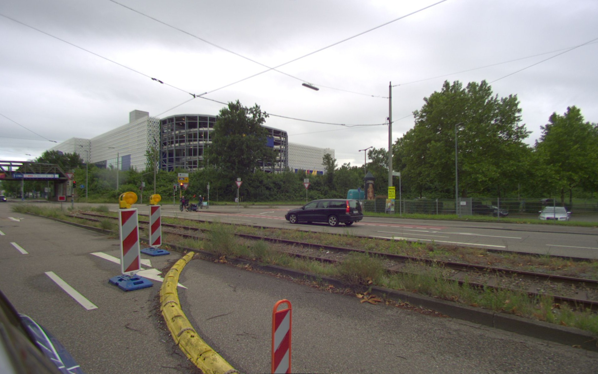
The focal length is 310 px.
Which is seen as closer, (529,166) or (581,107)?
(529,166)

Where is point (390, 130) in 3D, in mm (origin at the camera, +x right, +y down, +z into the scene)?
(7455, -4178, 24185)

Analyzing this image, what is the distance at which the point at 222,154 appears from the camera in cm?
6874

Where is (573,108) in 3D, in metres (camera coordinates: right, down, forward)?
(35.36, -9.52, 39.37)

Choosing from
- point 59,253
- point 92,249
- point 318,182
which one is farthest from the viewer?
point 318,182

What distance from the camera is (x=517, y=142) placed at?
118ft

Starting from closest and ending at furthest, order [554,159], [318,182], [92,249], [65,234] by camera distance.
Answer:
[92,249], [65,234], [554,159], [318,182]

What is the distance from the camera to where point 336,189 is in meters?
77.5

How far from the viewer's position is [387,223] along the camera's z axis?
1930cm

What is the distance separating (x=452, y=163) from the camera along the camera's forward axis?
113 ft

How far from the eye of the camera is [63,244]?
9.96 metres

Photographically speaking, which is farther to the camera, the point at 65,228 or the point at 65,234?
the point at 65,228

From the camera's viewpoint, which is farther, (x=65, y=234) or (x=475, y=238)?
(x=65, y=234)

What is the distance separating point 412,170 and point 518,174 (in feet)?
41.6

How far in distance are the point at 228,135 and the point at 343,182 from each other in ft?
88.7

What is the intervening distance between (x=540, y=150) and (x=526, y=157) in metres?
8.31

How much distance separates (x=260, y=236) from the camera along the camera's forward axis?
1239 cm

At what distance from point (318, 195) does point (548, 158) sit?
44.8 m

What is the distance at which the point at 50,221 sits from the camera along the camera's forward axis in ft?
62.1

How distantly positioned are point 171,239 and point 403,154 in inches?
1618

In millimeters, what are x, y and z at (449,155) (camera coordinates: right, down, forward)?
(17088, -3256, 34182)

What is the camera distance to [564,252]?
29.0 ft

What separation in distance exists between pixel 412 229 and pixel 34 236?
1608 cm
